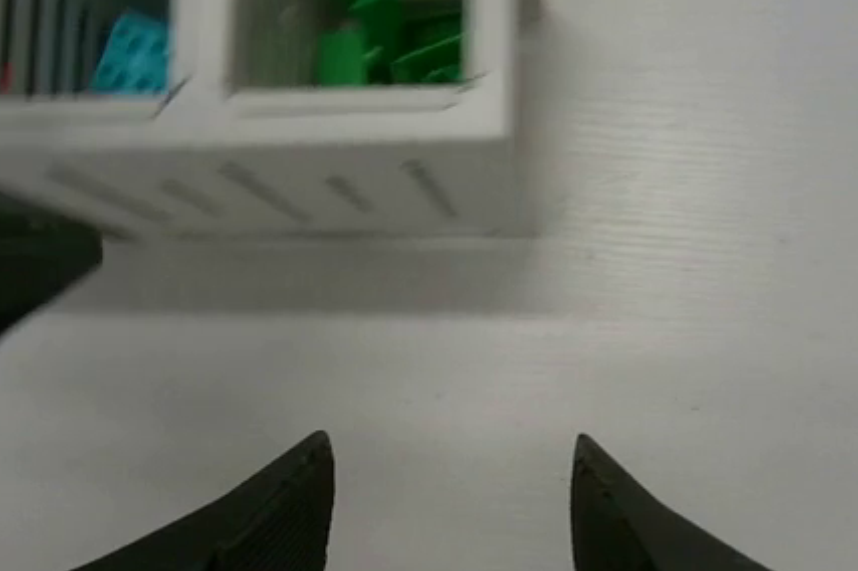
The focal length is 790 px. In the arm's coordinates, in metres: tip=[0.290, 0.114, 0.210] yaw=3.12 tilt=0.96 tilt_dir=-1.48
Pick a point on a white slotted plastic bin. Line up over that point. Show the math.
White slotted plastic bin: pixel (248, 151)
Where the gripper would land: (538, 432)
Error right in the image ~ -0.077 m
Error up in the image ~ 0.085 m
Image right, in the arm's axes = (cos(yaw), sin(yaw)) = (cos(3.12), sin(3.12)) = (-1.000, 0.022)
Image up, in the arm's axes = (-sin(yaw), cos(yaw)) = (-0.022, -1.000)
Move = error right * image right + error up * image up = -0.077 * (-1.000, 0.022) + 0.085 * (-0.022, -1.000) = (0.075, -0.087) m
New position = tip + move = (0.290, 0.114) + (0.075, -0.087) = (0.365, 0.027) m
Length of the move = sqrt(0.075**2 + (-0.087)**2) = 0.115 m
Lined up to begin with (within 0.02 m)? 0.115 >= 0.02, so no
